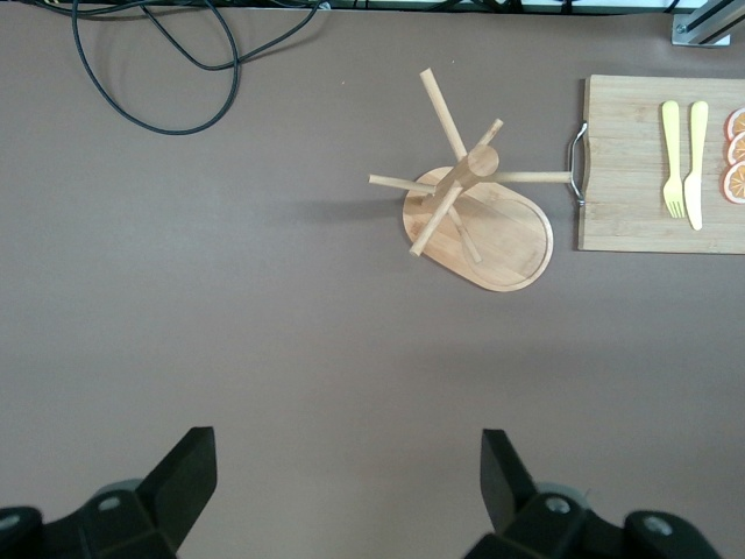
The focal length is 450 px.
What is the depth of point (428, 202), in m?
0.59
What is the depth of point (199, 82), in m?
0.61
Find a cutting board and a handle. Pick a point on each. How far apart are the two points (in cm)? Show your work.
Cutting board: pixel (624, 216), depth ≈ 62.3 cm
Handle: pixel (671, 113), depth ≈ 61.0 cm
Gap across the image ≈ 15.0 cm
Depth gap = 62.3 − 61.0 = 1.3 cm
Total distance = √(gap across the image² + depth gap²) = √(15.0² + 1.3²) = 15.1 cm
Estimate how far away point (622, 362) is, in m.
0.65
